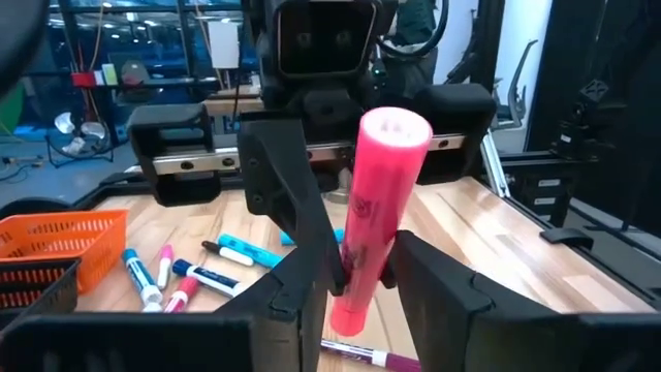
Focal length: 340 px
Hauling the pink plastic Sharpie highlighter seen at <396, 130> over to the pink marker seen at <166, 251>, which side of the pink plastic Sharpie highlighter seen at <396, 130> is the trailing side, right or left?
right
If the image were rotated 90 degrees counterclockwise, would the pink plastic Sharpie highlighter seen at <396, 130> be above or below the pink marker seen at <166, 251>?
above
